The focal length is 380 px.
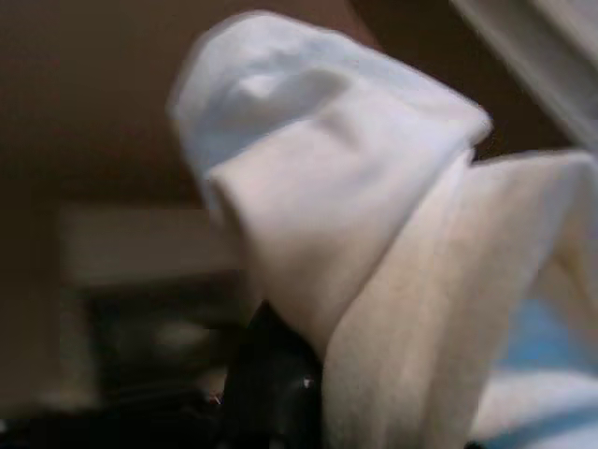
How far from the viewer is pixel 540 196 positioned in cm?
6.9

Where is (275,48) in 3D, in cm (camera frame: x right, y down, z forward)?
(-0.8, -4.9, 10.6)

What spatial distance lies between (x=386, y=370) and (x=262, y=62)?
0.275 ft

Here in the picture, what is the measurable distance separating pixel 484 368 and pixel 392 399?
1.7cm

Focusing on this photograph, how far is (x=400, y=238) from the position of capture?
64 mm

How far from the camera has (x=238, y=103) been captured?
0.100m

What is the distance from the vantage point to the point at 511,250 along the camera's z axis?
0.225 ft

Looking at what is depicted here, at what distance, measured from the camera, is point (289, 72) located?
0.329 ft

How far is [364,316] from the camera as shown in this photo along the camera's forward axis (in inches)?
2.38

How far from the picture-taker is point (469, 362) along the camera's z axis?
6.4cm

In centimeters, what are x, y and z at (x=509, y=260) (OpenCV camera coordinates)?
(3.7, 0.6, 6.8)

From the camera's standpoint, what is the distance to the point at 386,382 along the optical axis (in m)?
0.060

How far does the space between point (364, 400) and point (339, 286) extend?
18 millimetres

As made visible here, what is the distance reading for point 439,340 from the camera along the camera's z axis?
0.214 ft

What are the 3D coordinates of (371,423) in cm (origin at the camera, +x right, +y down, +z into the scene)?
(1.1, 3.1, 5.9)

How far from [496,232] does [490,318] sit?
15mm

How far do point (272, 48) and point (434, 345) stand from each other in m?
0.087

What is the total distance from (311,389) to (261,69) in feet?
0.267
